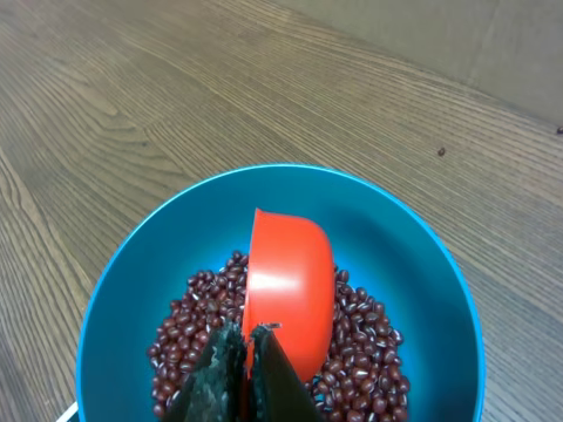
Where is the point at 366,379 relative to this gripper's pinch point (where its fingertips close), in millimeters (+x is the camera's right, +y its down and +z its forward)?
(48, 47, 92)

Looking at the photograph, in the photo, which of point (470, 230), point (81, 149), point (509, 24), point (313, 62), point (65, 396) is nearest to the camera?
point (65, 396)

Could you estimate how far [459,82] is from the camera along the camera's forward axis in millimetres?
380

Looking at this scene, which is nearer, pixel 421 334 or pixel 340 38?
pixel 421 334

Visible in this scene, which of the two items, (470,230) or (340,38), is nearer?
(470,230)

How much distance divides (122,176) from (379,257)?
10.12 inches

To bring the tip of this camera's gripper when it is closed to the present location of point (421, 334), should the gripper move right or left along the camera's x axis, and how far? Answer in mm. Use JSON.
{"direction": "right", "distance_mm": 75}

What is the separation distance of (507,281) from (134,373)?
0.241 meters

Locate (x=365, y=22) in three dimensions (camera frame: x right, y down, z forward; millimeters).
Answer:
(90, -203, 416)

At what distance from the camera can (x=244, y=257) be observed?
0.238 m

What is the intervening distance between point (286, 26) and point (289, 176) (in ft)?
1.103

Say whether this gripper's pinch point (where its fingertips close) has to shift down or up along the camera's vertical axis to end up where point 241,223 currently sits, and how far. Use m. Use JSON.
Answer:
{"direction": "up", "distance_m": 0.027}

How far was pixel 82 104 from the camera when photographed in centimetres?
42.6

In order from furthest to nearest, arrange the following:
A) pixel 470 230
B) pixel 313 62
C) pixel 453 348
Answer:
pixel 313 62 → pixel 470 230 → pixel 453 348

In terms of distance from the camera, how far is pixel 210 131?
377 millimetres

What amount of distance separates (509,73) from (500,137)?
0.057 metres

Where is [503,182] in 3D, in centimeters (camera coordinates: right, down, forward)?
(17.4, -2.3, 31.1)

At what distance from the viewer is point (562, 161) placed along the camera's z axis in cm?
31.7

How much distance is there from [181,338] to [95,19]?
537mm

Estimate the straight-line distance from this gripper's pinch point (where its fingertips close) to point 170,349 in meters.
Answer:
0.123

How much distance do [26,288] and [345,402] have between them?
26.4cm

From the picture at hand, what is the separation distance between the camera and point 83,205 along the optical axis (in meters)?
0.339

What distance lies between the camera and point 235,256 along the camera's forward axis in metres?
0.238

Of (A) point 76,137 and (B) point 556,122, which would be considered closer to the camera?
(B) point 556,122

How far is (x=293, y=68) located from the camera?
422mm

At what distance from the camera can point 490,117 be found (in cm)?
35.1

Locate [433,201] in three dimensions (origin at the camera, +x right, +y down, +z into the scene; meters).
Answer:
(0.118, -0.008, 0.307)
